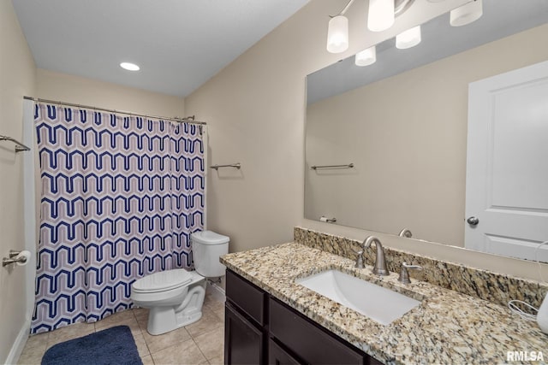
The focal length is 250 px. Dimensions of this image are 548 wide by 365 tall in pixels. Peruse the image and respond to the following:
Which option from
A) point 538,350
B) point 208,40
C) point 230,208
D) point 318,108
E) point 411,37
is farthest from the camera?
point 230,208

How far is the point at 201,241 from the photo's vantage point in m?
2.27

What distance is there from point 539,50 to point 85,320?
10.6 ft

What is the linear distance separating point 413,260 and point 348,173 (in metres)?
0.54

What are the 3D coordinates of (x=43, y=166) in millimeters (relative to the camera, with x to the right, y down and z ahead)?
(-1788, -126, 1951)

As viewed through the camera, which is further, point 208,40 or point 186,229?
point 186,229

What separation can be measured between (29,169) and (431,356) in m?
2.64

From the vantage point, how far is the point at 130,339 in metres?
1.89

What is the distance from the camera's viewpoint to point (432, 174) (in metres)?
1.06

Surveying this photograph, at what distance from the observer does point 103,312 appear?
2.20 m

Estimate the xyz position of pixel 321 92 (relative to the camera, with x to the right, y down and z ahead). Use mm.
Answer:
(285, -540, 1512)

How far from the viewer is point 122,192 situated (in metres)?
2.28

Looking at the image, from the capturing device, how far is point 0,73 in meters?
1.33

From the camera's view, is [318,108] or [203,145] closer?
[318,108]

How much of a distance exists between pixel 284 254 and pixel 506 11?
1.34m

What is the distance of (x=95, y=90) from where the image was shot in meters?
2.78

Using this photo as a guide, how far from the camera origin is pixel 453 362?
1.89ft

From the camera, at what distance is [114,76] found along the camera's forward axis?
2680mm

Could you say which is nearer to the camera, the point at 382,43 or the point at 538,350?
the point at 538,350

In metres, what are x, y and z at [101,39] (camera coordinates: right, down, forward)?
(-1.35, -1.12, 1.97)

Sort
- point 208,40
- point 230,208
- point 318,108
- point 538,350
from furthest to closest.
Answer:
point 230,208, point 208,40, point 318,108, point 538,350

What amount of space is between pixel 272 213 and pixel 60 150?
5.81 ft

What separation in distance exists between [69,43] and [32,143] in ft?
2.79
